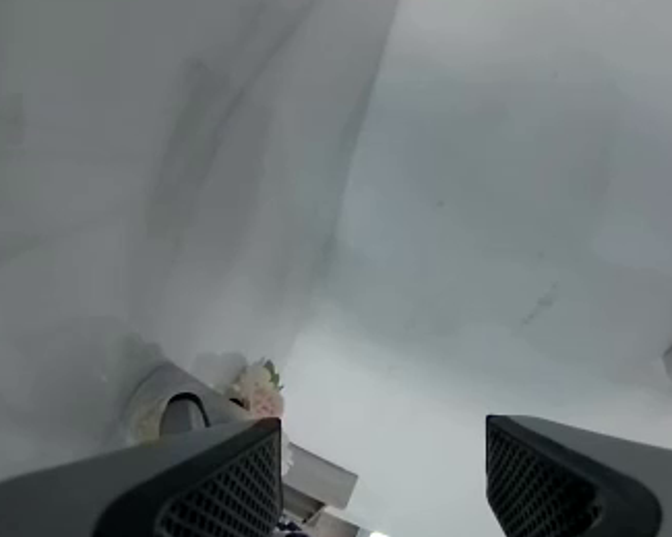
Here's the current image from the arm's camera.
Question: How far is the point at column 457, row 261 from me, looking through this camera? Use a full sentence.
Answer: The point at column 457, row 261 appears at a camera distance of 37.9 cm.

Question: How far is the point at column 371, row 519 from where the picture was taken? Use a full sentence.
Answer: The point at column 371, row 519 sits 129.6 cm from the camera.

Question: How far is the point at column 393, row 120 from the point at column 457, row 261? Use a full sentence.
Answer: The actual distance between the point at column 393, row 120 and the point at column 457, row 261 is close to 19.1 cm.

